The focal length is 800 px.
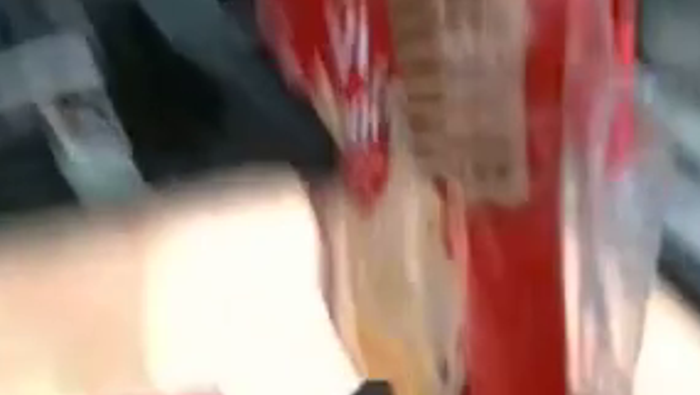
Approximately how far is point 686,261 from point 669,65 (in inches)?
101.93

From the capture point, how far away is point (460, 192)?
7.9 centimetres

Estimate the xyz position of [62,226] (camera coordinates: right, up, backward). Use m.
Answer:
(-0.202, -0.022, -0.565)

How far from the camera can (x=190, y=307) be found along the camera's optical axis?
0.471 m

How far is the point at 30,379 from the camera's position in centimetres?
42.9

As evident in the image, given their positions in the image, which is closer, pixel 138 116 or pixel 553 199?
pixel 553 199

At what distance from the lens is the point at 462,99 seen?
79 mm

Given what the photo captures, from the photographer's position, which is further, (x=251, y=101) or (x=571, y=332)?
(x=251, y=101)

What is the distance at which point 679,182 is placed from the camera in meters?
2.142

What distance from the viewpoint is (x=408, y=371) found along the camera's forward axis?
0.095 m

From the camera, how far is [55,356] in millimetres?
444

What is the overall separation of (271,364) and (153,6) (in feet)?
0.820

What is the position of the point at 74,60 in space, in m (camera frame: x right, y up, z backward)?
(-0.076, 0.038, -0.227)

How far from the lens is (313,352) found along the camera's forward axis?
43.0 cm

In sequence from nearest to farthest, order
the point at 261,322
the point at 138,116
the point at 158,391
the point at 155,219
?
the point at 138,116
the point at 158,391
the point at 261,322
the point at 155,219

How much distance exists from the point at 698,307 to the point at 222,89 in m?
0.324

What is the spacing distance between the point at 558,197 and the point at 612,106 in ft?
0.034

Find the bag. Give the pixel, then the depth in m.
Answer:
(504, 197), 0.077 m
